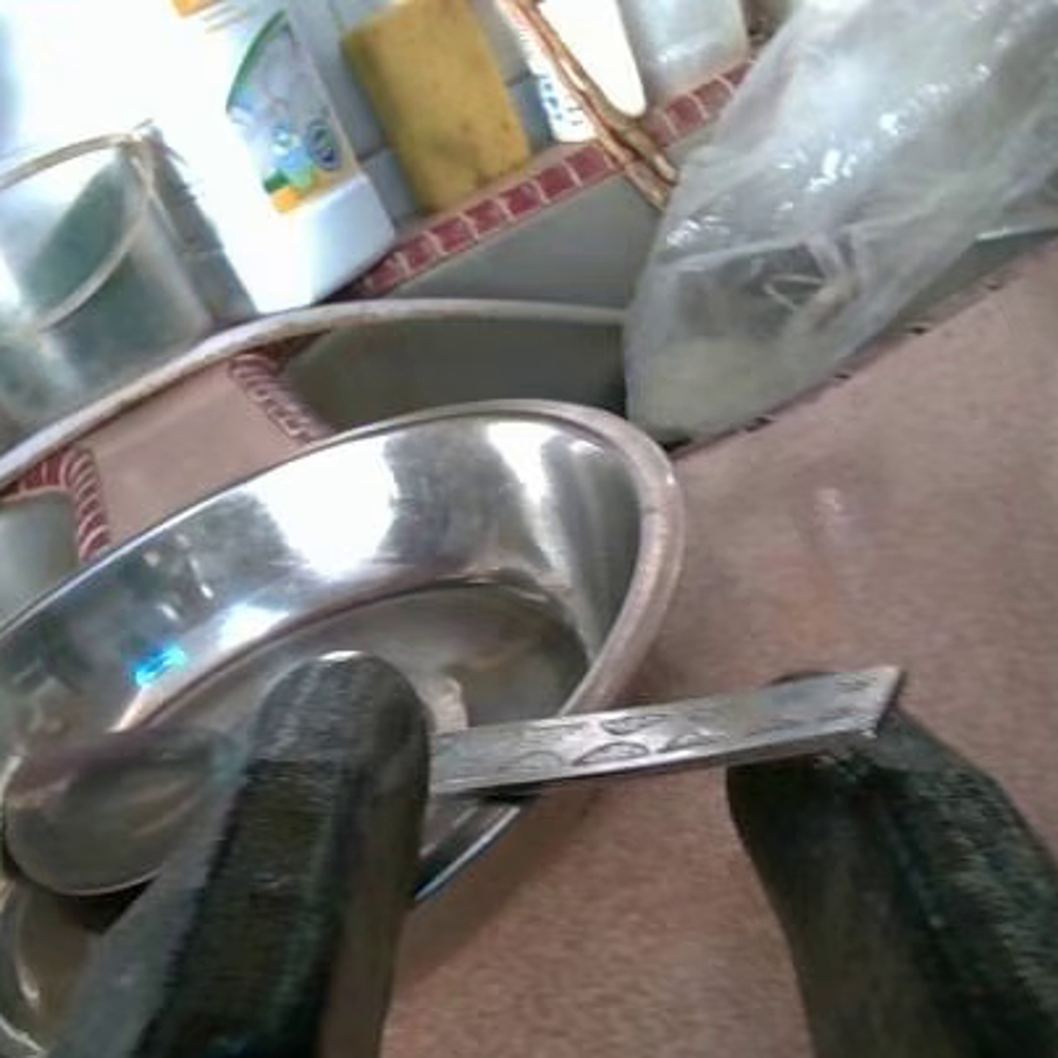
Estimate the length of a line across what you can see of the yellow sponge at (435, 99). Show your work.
Physical size ≈ 6.6 cm
Endpoints: (383, 125), (498, 68)
Apparent size = √((498 - 383)² + (125 - 68)²) = 128 px
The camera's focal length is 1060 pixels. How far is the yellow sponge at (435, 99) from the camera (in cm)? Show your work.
Depth = focal length · physical size / apparent size = 1060 · 6.6 / 128 = 54.7 cm
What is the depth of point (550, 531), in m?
0.182
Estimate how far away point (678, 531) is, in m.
0.136
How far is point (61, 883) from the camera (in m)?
0.175
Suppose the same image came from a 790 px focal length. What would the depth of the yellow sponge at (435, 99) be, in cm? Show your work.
Depth = focal length · physical size / apparent size = 790 · 6.6 / 128 = 40.7 cm
